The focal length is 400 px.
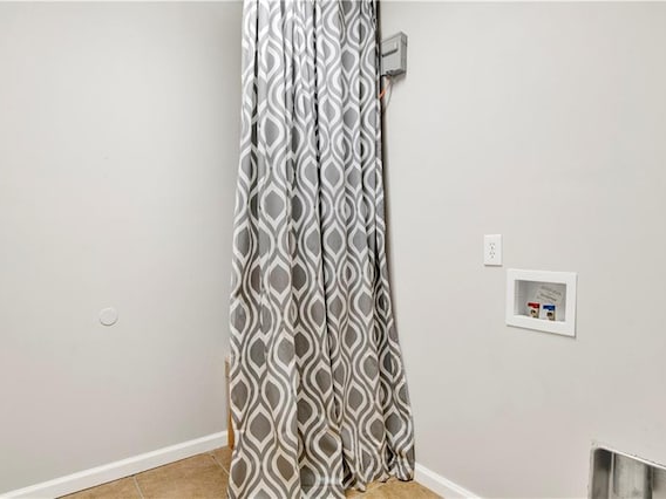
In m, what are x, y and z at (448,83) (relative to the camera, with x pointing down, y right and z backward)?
(-0.65, 0.45, -1.57)

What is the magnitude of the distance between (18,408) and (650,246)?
2.18 metres

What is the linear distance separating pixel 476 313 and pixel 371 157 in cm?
78

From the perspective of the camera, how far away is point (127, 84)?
1.69m

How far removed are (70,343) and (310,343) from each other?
0.98m

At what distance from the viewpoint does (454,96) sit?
155cm

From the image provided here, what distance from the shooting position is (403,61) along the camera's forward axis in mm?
1715

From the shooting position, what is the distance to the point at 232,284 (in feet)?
5.04

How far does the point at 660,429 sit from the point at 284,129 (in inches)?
59.5

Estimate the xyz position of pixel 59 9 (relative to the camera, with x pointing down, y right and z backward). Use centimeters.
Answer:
(-94, -108, -152)

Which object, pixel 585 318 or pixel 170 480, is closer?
pixel 585 318

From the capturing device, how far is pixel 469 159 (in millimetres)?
1508

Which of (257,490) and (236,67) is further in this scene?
(236,67)

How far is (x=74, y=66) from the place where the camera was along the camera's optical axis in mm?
1557

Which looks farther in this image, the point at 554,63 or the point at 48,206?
the point at 48,206

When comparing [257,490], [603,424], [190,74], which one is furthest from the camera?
[190,74]

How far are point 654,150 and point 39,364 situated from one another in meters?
2.17

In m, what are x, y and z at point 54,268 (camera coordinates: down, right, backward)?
(0.08, -1.11, -1.54)

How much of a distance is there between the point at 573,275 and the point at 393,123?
3.15ft

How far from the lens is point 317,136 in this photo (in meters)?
1.69

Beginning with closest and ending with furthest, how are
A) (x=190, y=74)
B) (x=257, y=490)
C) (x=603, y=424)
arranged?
(x=603, y=424) < (x=257, y=490) < (x=190, y=74)

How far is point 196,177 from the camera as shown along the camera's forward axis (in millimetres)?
1890

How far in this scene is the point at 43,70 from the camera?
1.49 meters
